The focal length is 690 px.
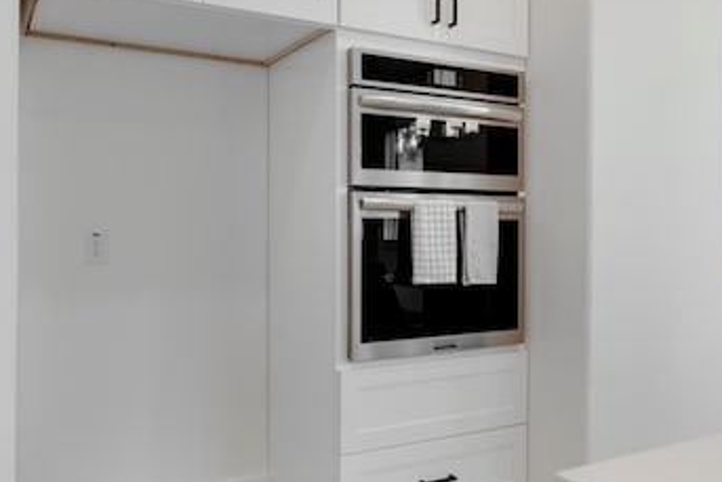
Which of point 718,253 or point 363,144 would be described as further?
point 718,253

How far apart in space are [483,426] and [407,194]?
35.3 inches

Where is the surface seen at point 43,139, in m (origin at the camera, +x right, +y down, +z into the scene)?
(-1.07, -0.34, 2.29)

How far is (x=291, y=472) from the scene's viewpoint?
2.53 meters

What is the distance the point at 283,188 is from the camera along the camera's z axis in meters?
2.57

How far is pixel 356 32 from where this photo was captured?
7.45 ft

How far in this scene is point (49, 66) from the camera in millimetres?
2283

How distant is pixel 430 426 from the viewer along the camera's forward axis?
2.40 meters

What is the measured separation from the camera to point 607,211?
239cm

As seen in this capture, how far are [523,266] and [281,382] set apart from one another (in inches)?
40.0

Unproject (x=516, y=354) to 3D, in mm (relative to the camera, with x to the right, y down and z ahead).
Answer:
(580, 424, 2583)

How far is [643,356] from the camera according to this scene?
2.50 metres

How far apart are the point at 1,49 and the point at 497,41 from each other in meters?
1.64

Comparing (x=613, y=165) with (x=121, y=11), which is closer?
(x=121, y=11)

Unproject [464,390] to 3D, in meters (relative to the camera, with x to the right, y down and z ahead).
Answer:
(0.37, 0.53, 2.47)

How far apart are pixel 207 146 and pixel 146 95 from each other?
284 mm

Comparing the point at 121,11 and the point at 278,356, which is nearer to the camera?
the point at 121,11

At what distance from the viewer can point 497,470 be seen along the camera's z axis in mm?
2548

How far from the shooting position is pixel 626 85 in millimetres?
2448

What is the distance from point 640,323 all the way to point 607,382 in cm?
27

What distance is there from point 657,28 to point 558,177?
2.25 feet
